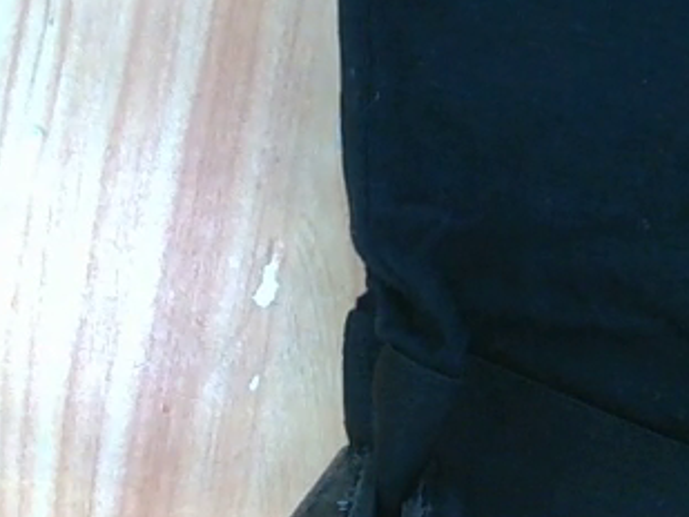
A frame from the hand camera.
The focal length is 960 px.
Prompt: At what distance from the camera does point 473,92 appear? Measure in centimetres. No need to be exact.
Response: ~14 centimetres.

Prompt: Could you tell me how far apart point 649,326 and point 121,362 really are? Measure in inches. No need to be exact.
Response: ~3 inches.

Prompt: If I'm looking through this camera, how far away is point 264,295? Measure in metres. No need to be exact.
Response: ~0.15 metres.

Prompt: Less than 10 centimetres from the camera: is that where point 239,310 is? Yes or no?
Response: No.

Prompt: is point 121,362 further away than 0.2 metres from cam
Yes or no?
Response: No.

